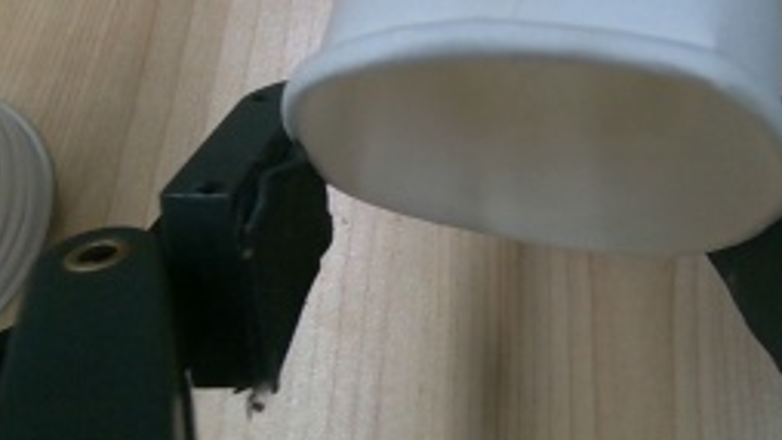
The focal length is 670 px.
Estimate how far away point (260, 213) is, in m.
0.072
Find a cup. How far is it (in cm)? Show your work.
Position in the image: (531, 100)
Edge pixels: (334, 12), (777, 12)
Size in the image = 777 − 334 = 443 px
Real size ≈ 4.6 cm
Distance from the camera = focal length × real size ÷ size in the image = 670 × 4.6 ÷ 443 = 7.0 cm
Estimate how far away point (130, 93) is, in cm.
18.4
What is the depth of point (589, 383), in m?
0.152
